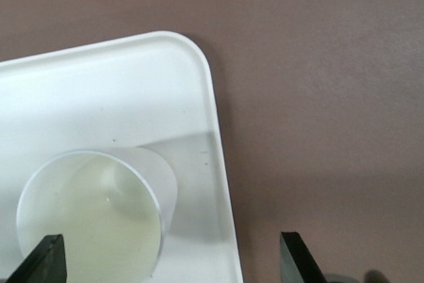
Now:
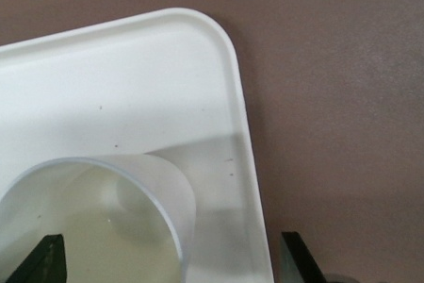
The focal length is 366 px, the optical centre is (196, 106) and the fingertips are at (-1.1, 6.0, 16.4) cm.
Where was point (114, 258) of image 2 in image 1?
[112, 227]
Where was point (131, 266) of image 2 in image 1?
[124, 234]
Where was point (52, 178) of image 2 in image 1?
[65, 166]
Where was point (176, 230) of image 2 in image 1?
[161, 209]
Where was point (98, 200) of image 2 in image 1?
[100, 182]
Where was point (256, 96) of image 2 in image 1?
[227, 101]
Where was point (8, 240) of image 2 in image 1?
[34, 212]
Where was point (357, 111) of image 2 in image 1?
[306, 114]
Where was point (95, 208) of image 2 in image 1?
[97, 189]
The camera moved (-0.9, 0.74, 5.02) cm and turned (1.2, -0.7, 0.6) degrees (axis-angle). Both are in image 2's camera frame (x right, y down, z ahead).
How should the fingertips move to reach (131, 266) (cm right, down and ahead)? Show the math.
Same point in image 1: (124, 234)
Lens distortion: small
Corrected for the turn = (124, 234) rotated by (-1.2, 0.7, -0.6) degrees = (129, 243)
Shift in y = 243 - 266 = -23 px
Pixels from centre = 243 - 106 = 137 px
Depth = (focal length × move down - pixels from centre × move ahead) / shift = (366 × 0.74 - 137 × 5.02) / (-23) = (270.84 - 687.74) / (-23) = -416.9 / (-23) = 18.1 cm
Right of the camera = (x - centre x) × depth / focal length = (131 - 196) × 18.1 / 366 = -3.2 cm
Down from the camera = (y - centre y) × depth / focal length = (266 - 106) × 18.1 / 366 = 7.9 cm
Offset = (right, down, depth) - fingertips = (-3.2, 7.9, 18.1) - (-1.1, 6.0, 16.4) = (-2.1, 1.9, 1.7) cm
Between the fingers? no
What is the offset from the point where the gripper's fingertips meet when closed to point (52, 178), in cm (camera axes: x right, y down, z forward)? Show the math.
Same point in image 1: (65, 166)
Lens distortion: small
Corrected for the turn = (65, 166) rotated by (-1.2, 0.7, -0.6) degrees = (70, 175)
Shift in x = 70 - 52 = 18 px
Pixels from centre = 70 - 196 = -126 px
Depth = (focal length × move right - pixels from centre × move ahead) / shift = (366 × (-0.9) - (-126) × 5.02) / 18 = (-329.4 - (-632.52)) / 18 = 303.12 / 18 = 16.8 cm
Right of the camera = (x - centre x) × depth / focal length = (52 - 196) × 16.8 / 366 = -6.6 cm
Down from the camera = (y - centre y) × depth / focal length = (178 - 106) × 16.8 / 366 = 3.3 cm
Offset = (right, down, depth) - fingertips = (-6.6, 3.3, 16.8) - (-1.1, 6.0, 16.4) = (-5.5, -2.7, 0.4) cm
Between the fingers? no
